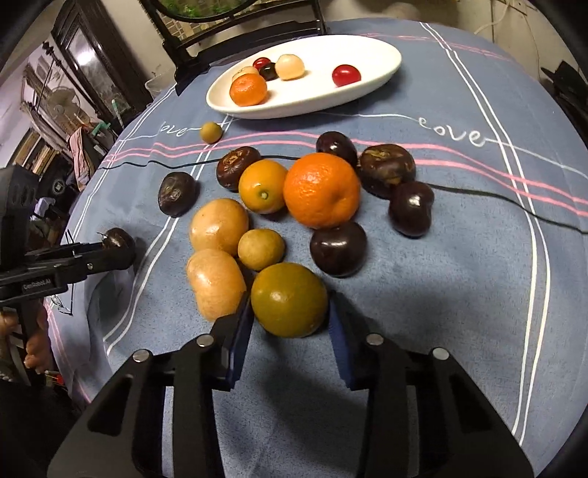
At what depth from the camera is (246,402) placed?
0.348ft

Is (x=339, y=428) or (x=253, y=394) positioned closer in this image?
(x=339, y=428)

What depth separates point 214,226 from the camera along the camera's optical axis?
0.140m

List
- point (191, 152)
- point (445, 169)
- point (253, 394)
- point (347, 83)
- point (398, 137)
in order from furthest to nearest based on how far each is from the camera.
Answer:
point (191, 152)
point (347, 83)
point (398, 137)
point (445, 169)
point (253, 394)

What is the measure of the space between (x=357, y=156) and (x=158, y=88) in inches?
48.46

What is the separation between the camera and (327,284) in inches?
5.07

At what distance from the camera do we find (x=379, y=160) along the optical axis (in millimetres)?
133

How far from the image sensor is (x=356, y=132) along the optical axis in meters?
0.175

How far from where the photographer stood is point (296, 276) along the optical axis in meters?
0.106

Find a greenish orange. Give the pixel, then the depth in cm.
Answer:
[289,300], 9.9 cm

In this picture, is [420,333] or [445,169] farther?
[445,169]

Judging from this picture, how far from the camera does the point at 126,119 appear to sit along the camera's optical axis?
1.183 metres

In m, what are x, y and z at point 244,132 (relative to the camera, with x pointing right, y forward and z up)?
(-0.052, 0.224, 0.118)

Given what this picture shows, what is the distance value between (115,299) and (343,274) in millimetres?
220

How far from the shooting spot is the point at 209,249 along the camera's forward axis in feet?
0.417

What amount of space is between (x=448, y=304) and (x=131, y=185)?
36.8cm

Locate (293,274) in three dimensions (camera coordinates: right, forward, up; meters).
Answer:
(0.001, 0.106, -0.016)

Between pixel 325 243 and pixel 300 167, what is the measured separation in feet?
0.148
